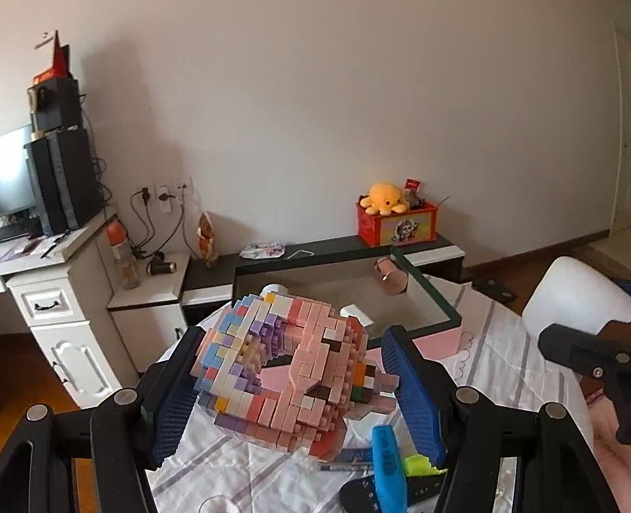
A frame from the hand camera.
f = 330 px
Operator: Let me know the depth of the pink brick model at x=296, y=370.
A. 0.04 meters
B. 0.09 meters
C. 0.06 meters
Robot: B
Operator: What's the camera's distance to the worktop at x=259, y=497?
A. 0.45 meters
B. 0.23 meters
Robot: B
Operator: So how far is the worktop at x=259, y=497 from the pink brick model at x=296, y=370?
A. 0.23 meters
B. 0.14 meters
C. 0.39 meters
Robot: A
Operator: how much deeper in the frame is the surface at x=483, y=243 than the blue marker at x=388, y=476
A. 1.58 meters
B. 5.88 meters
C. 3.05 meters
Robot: A
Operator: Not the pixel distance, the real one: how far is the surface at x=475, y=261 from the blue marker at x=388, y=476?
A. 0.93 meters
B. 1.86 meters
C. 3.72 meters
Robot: B
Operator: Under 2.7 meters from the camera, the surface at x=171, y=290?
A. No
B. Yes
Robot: B
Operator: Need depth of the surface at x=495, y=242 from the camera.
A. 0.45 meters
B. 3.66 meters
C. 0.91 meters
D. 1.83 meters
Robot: D
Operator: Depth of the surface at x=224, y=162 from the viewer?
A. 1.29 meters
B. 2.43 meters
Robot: A
